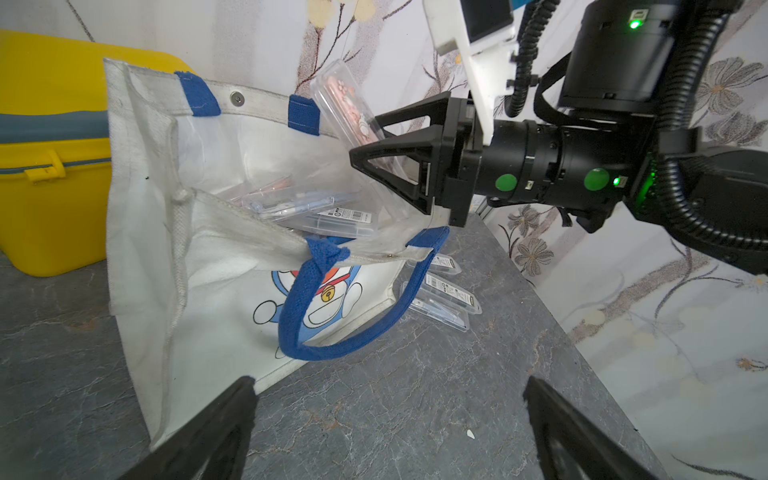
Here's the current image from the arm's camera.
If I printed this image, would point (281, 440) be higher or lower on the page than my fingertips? lower
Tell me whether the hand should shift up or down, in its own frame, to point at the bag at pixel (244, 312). down
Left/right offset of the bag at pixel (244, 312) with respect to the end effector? 12.4 centimetres left
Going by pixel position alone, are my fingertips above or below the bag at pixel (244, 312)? below
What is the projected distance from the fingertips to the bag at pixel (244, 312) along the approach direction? 11.4 centimetres
